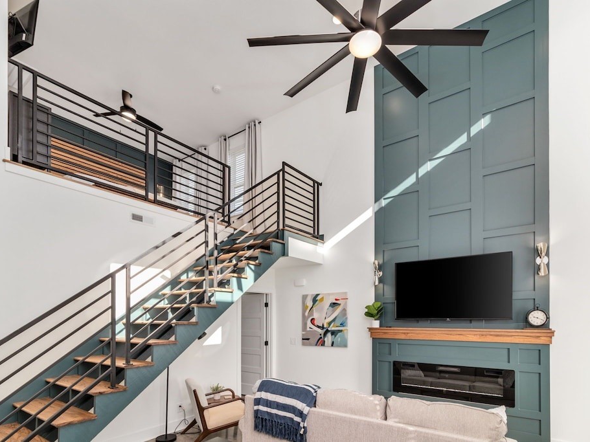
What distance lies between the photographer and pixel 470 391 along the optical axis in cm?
482

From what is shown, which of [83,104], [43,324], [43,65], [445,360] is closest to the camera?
[43,324]

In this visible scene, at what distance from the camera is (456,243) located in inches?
207

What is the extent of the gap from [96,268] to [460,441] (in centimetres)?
406

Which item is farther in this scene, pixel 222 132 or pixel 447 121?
pixel 222 132

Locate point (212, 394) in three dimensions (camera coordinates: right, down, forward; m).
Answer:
(-1.13, 2.38, 5.70)

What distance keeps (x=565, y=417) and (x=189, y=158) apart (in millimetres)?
8238

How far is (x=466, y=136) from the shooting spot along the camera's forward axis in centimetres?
531

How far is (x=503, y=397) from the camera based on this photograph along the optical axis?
4.58 metres

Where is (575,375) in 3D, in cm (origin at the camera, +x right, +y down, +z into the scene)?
(288, 159, 420)

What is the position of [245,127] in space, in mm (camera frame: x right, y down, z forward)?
(-967, -1852, 8201)

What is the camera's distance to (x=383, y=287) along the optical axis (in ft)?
19.1

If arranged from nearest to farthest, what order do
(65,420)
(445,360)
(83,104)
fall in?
(65,420) → (445,360) → (83,104)

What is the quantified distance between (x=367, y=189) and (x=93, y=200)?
3.71 metres

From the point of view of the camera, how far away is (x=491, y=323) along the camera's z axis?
4.81m

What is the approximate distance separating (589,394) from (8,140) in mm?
6374

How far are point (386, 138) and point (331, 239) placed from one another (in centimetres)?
176

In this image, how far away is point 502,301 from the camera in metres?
4.69

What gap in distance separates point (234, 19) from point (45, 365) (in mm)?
4519

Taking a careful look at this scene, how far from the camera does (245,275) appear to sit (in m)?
5.08

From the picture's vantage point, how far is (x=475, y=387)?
479 centimetres

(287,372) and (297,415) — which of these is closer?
(297,415)

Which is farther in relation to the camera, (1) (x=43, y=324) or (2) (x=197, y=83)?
(2) (x=197, y=83)
